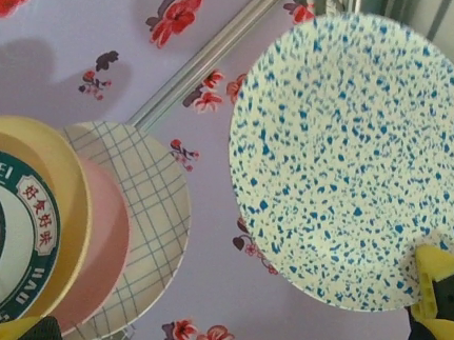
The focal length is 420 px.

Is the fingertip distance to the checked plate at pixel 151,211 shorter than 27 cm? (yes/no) no
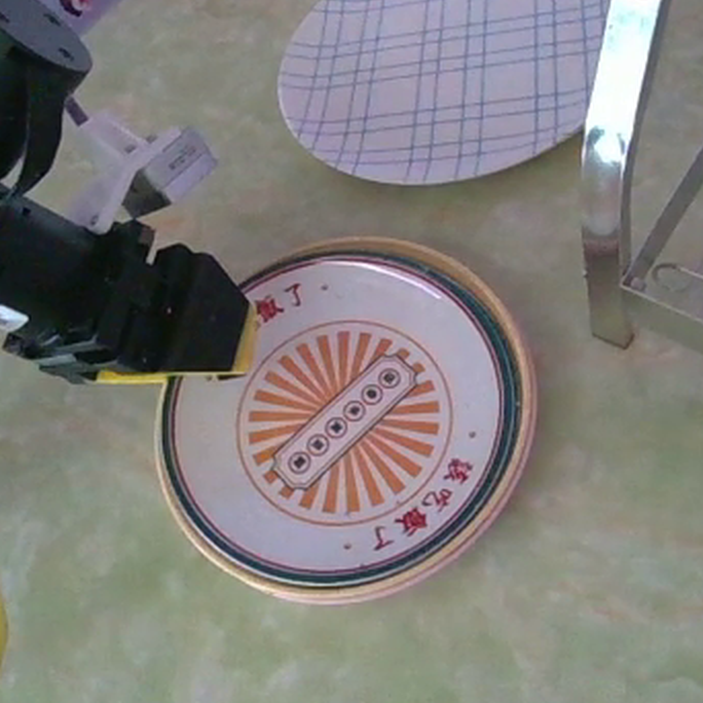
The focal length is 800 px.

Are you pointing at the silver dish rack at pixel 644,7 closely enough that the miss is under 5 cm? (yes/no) no
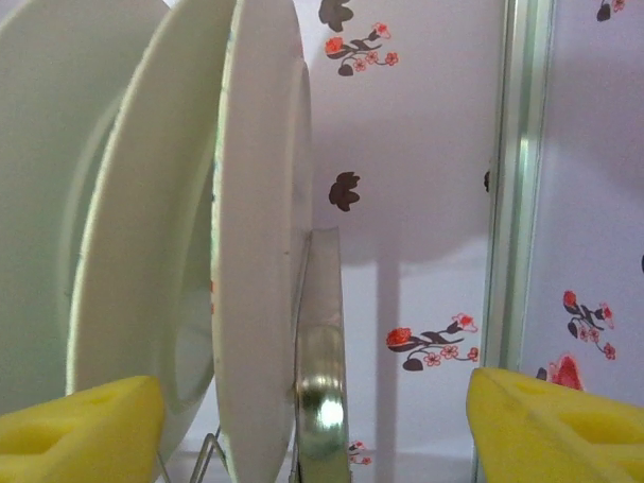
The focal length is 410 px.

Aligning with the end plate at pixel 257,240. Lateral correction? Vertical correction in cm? left 1.6 cm and up 2.0 cm
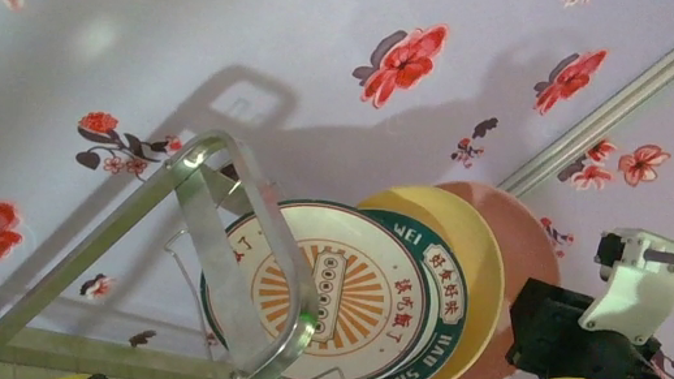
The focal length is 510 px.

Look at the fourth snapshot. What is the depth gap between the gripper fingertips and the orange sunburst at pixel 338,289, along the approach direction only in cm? 26.2 cm
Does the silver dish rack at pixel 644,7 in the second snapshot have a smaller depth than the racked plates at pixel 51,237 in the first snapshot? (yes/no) yes
